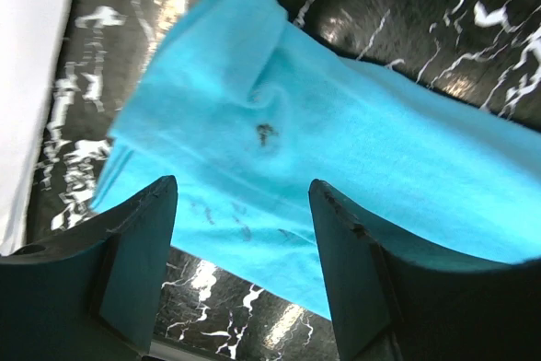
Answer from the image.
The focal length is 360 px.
**Question:** How far is it from the fingertips to the grey-blue garment at (x=245, y=110)?
**Answer:** The fingertips are 4.7 centimetres from the grey-blue garment at (x=245, y=110).

